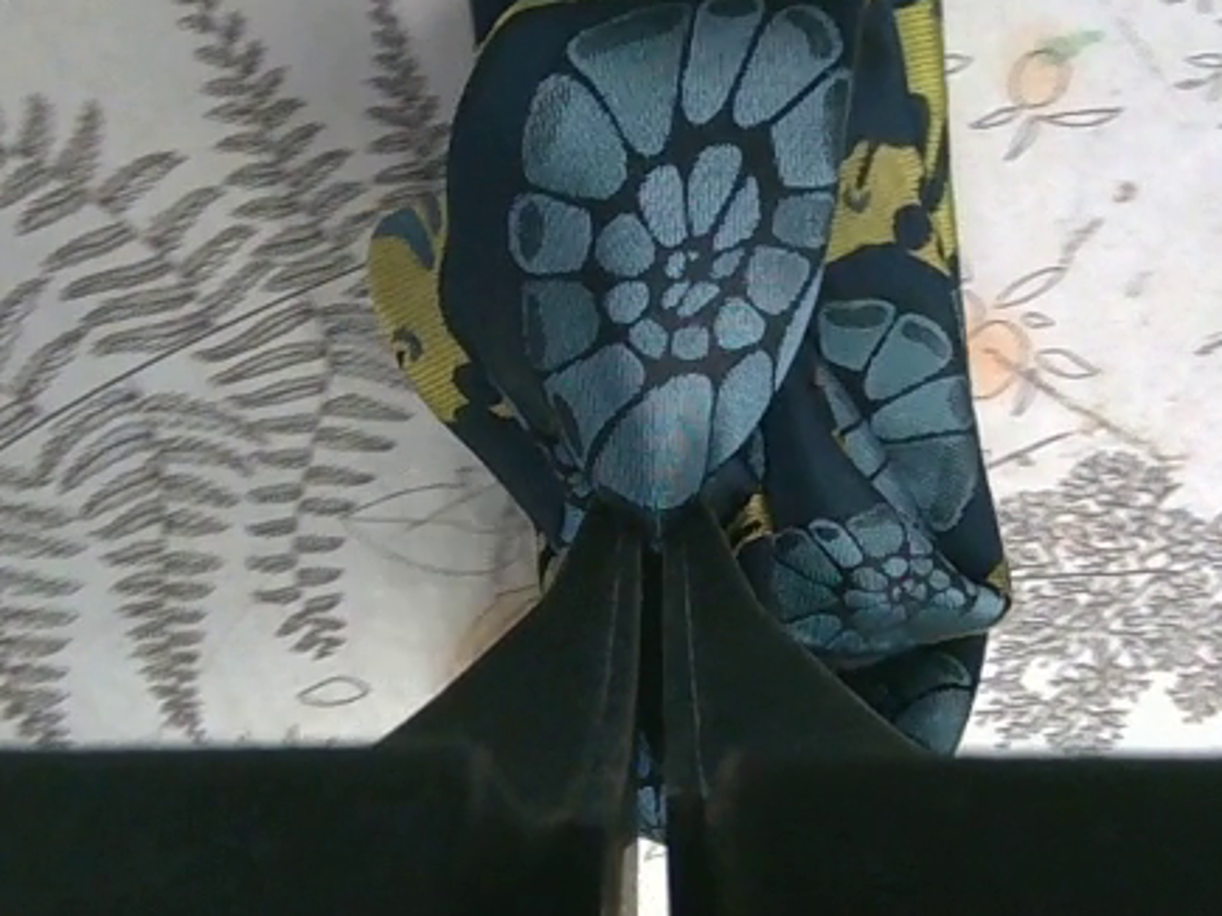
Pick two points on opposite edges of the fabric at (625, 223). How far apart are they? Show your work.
Real size ≈ 7.7 cm
Edges: (373, 248), (951, 191)
Size in pixels = √((951 − 373)² + (248 − 191)²) = 581 px
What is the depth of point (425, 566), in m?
0.174
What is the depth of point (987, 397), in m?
0.187
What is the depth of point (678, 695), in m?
0.088
